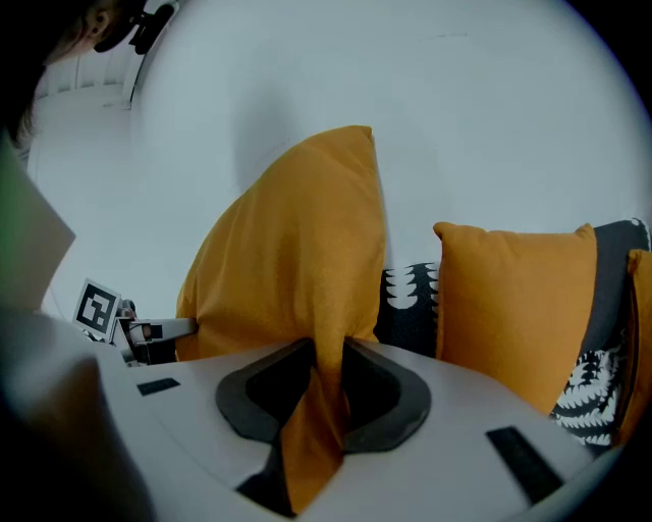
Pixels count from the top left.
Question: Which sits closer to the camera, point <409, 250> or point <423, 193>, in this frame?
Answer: point <423, 193>

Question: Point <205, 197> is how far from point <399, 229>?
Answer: 57.8 cm

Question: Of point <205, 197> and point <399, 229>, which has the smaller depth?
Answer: point <399, 229>

